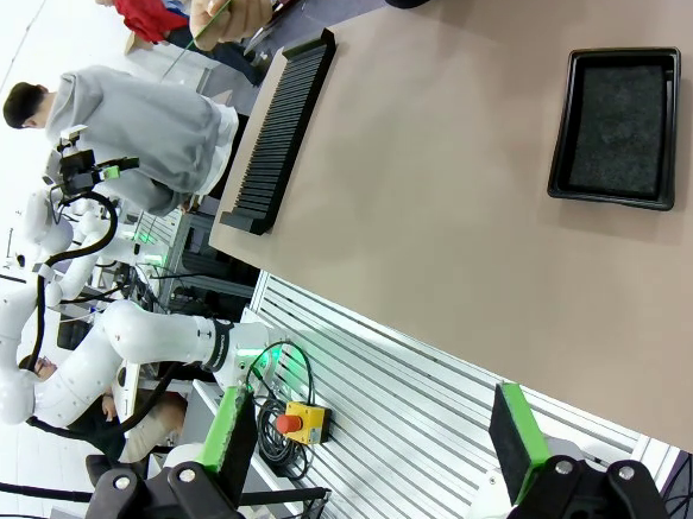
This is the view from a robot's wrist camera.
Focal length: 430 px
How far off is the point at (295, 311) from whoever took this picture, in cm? 101.8
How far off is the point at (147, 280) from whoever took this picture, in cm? 194.6
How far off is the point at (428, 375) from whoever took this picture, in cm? 68.9
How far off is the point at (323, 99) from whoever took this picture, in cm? 86.2
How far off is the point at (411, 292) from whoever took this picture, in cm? 56.4
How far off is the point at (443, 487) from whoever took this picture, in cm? 60.8
